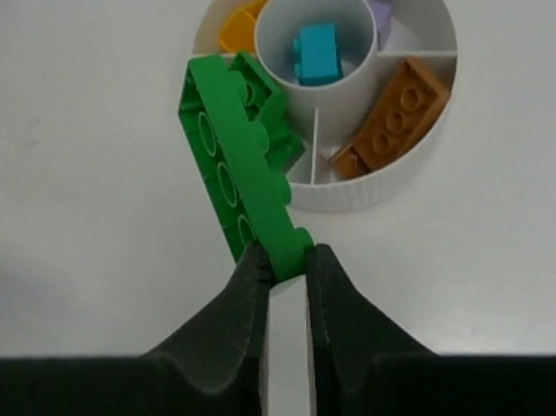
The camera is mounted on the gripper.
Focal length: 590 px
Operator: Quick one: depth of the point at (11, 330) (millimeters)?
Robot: around 409 mm
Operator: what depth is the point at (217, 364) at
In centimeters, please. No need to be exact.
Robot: around 8 cm
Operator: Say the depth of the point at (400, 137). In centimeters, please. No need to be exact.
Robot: around 31 cm
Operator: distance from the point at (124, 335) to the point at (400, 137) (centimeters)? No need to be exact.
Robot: around 22 cm
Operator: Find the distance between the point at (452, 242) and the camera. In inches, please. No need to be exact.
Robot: around 15 in
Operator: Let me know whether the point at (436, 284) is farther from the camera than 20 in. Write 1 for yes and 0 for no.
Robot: 0
